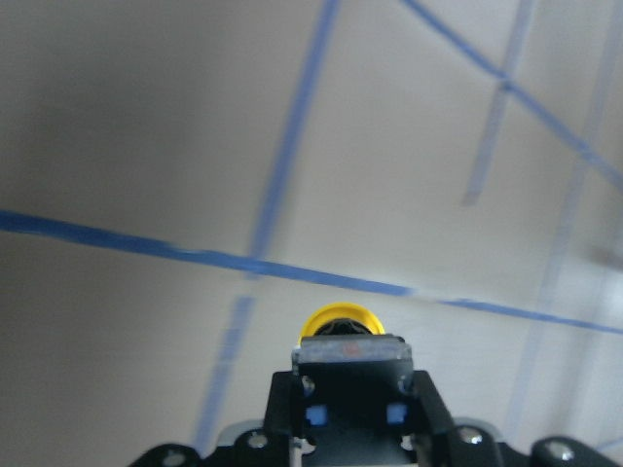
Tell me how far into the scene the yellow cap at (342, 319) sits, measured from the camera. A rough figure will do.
about 7 inches
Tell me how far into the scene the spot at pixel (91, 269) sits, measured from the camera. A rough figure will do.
about 10 inches
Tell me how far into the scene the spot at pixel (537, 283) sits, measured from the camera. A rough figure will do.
about 25 inches
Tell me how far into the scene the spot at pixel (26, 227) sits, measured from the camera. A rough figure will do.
about 9 inches
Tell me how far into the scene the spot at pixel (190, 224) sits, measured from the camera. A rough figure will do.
about 11 inches
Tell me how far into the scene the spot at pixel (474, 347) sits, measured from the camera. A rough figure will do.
about 21 inches
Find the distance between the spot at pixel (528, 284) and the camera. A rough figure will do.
about 24 inches
